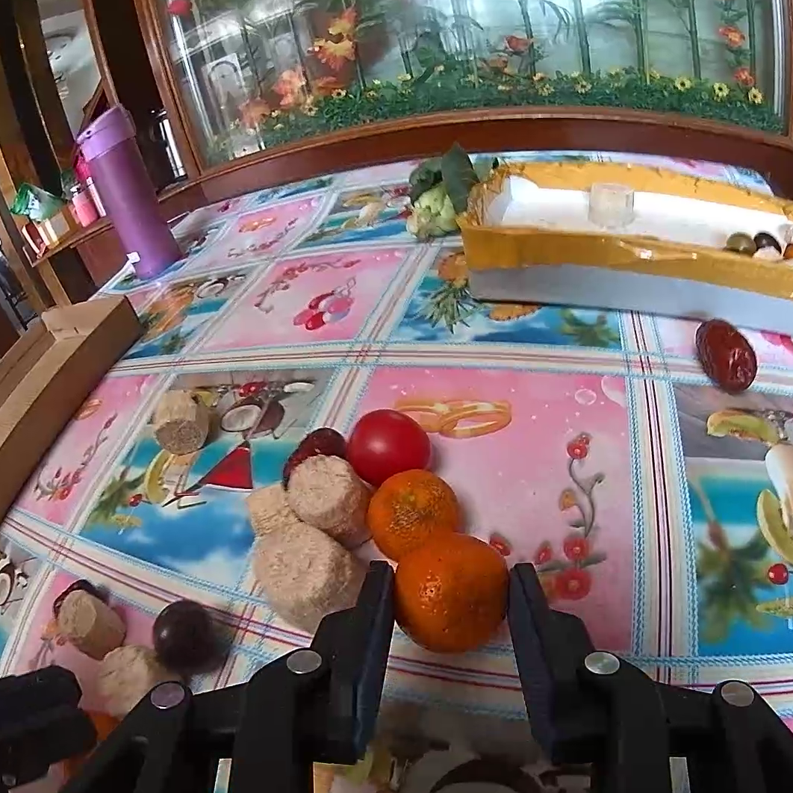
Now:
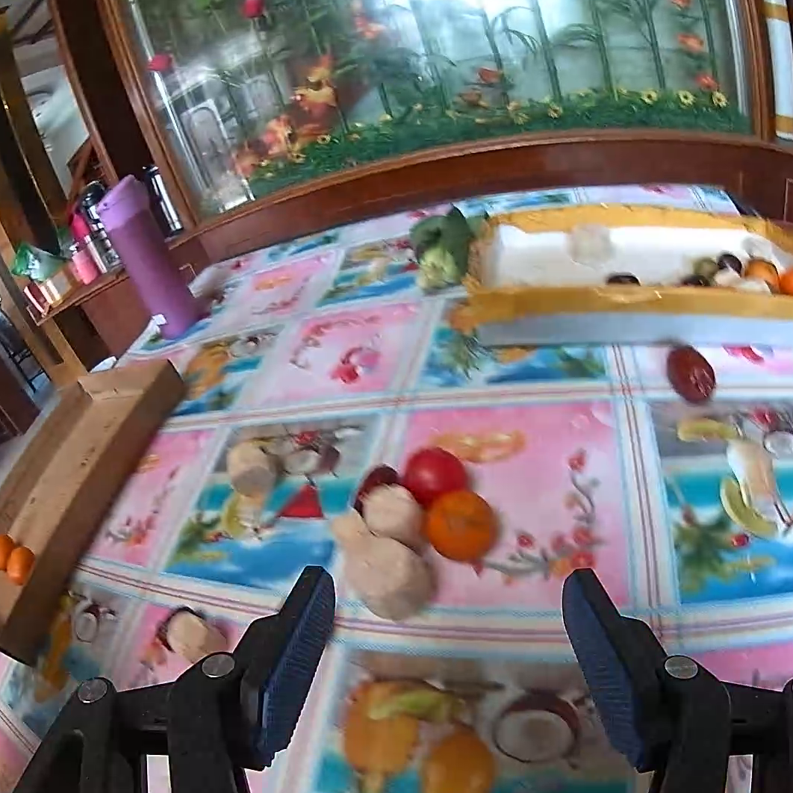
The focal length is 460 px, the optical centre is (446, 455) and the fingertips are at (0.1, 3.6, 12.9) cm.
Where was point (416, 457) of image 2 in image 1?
[368, 421]
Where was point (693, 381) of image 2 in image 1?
[730, 362]
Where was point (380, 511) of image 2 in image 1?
[306, 488]
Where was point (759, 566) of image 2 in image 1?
out of view
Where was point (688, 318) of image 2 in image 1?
[722, 291]
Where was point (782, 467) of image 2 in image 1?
out of view
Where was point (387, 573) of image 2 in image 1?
[304, 569]
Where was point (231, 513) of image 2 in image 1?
[156, 473]
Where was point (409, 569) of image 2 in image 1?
[333, 568]
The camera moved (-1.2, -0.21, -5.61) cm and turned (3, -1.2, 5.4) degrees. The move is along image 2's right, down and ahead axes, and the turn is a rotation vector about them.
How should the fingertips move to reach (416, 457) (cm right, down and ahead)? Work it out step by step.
Match in image 1: (368, 421)
Lens distortion: small
Corrected for the turn = (368, 421) rotated by (-3, 1.2, -5.4) degrees = (376, 452)
Shift in x = 376 − 416 = -40 px
Pixels from centre = 376 − 446 = -70 px
Depth = (focal length × move right − pixels from centre × move ahead) ÷ shift = (460 × (-1.2) − (-70) × (-5.61)) ÷ (-40) = (-552 − 392.7) ÷ (-40) = -944.7 ÷ (-40) = 23.6 cm
Right of the camera = (x − centre x) × depth ÷ focal length = (416 − 446) × 23.6 ÷ 460 = -1.5 cm
Down from the camera = (y − centre y) × depth ÷ focal length = (457 − 455) × 23.6 ÷ 460 = 0.1 cm
Offset = (right, down, depth) − fingertips = (-1.5, 0.1, 23.6) − (0.1, 3.6, 12.9) = (-1.6, -3.5, 10.7) cm
Between the fingers? no
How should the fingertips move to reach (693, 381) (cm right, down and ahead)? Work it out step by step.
Match in image 1: (730, 362)
Lens distortion: too large to triangulate
Estimated depth ≈ 23.0 cm
Right of the camera ≈ 13.9 cm
Down from the camera ≈ -4.2 cm
Offset = (right, down, depth) − fingertips = (13.9, -4.2, 23.0) − (0.1, 3.6, 12.9) = (13.8, -7.8, 10.1) cm
Between the fingers? no
